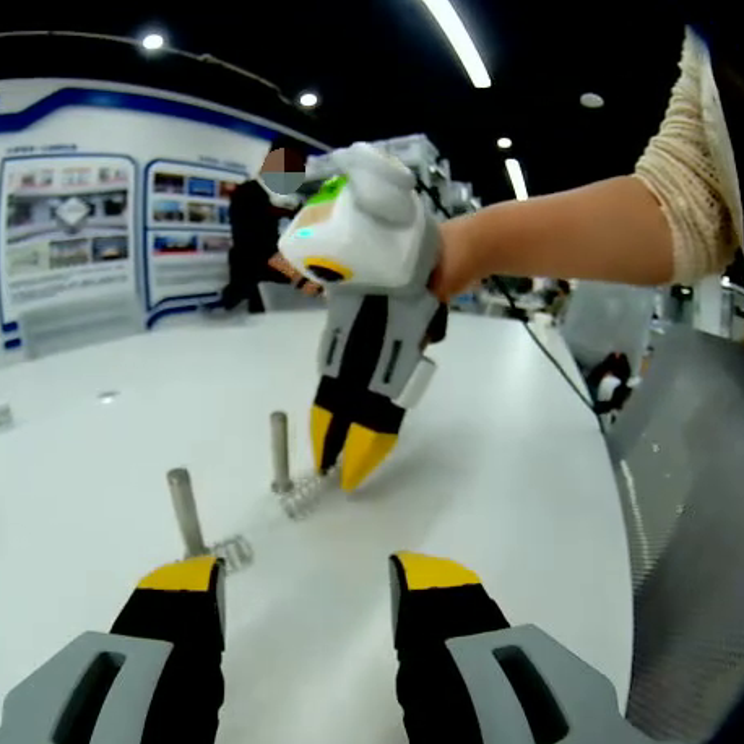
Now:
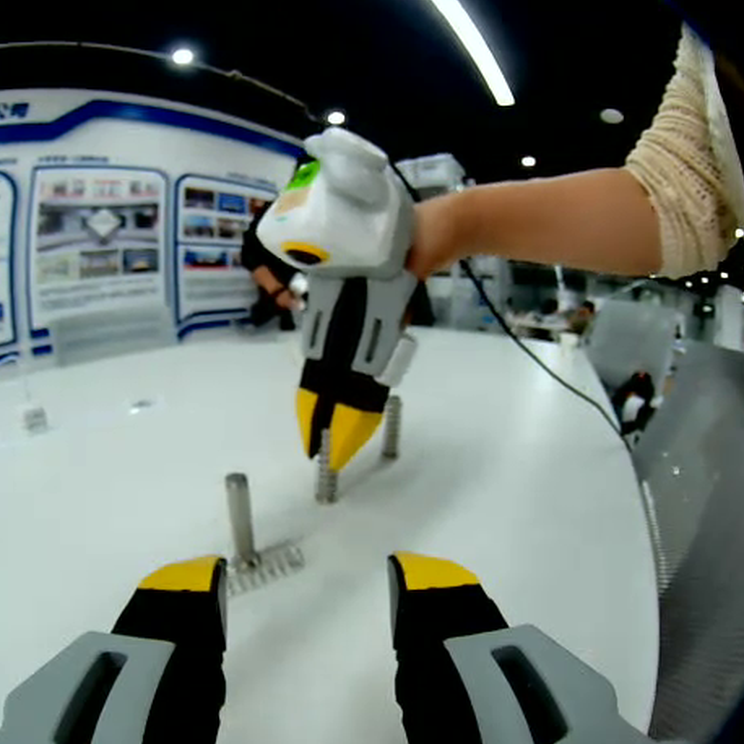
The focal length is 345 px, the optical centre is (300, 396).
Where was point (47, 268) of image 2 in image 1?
[18, 260]
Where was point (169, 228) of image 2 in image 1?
[138, 214]
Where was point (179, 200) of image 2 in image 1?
[148, 186]
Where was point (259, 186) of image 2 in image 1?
[229, 168]
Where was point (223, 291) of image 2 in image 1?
[193, 275]
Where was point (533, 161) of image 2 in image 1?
[509, 142]
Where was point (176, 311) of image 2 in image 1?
[146, 297]
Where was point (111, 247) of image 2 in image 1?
[80, 236]
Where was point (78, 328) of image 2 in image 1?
[48, 320]
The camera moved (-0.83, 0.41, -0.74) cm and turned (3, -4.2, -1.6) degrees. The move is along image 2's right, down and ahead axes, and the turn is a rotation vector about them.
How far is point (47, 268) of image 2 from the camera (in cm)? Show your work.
In image 1: (18, 260)
Lens distortion: too large to triangulate
Depth by eye: about 149.4 cm
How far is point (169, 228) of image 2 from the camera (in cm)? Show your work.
In image 1: (138, 214)
Lens distortion: too large to triangulate
Depth by eye: about 198.8 cm
